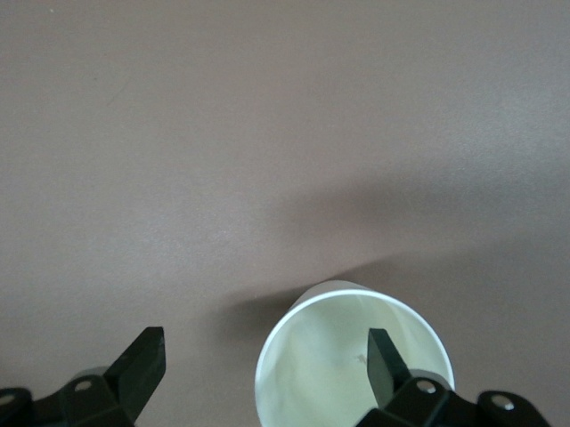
What is the distance between the camera and the spot at (237, 217) (mm)? 220 mm
Which is at less depth: the spot at (369, 291) or the spot at (50, 191)? the spot at (369, 291)
Taking depth into account, what's the distance between the spot at (202, 52) and the spot at (237, 217) (mm)? 110 mm
Range to the spot at (202, 52) (mm)? 222 mm
Checking: how far is the spot at (171, 370) from my camera right now (mm)? 222 mm
